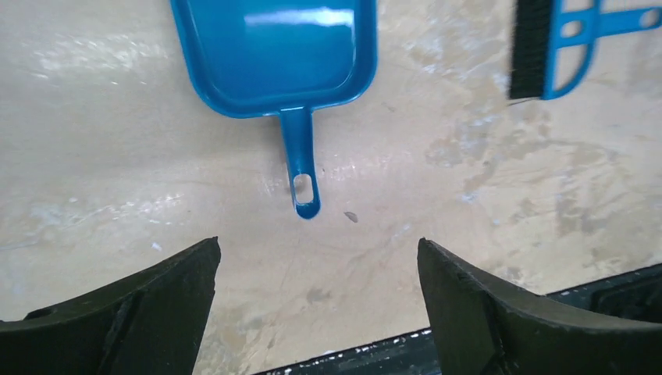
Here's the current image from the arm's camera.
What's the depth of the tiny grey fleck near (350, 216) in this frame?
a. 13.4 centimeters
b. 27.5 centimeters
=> b
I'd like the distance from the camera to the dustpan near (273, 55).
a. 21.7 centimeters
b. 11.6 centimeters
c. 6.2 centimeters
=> a
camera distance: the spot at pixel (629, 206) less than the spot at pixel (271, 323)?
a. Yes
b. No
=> b
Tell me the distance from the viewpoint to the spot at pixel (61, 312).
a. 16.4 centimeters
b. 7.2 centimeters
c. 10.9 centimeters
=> b
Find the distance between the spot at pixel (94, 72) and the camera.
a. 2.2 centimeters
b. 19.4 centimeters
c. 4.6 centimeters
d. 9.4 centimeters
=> b
